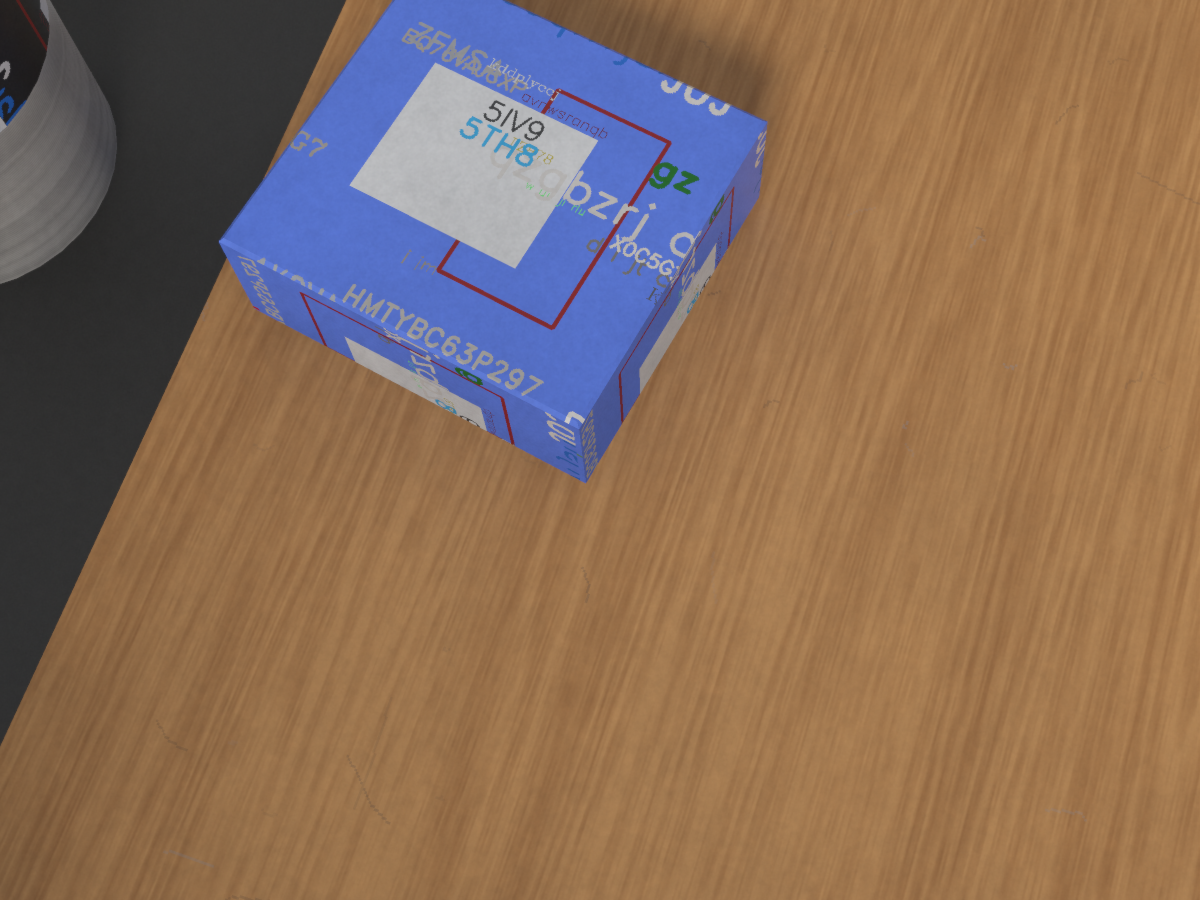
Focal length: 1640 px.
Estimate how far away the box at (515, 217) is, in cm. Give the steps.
Physical size ~ 7.9 cm
Edges: (313, 111), (689, 309)
Size in pixels = sqrt((689 - 313)**2 + (309 - 111)**2) = 425 px
Distance = focal length * physical size / size in pixels = 1640 * 7.9 / 425 = 30.5 cm
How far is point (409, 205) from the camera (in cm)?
29.4
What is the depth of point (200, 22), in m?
0.346
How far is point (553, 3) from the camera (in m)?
0.343
